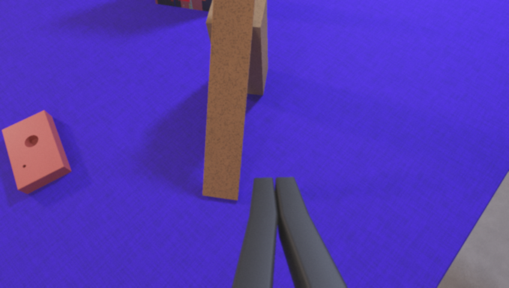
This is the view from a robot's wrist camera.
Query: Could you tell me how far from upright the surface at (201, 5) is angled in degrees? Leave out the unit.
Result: 16
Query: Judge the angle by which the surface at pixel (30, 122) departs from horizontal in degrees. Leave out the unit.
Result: 0
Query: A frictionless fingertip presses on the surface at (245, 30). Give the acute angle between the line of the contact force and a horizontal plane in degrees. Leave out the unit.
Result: 50
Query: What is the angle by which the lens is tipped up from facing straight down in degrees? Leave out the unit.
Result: 26
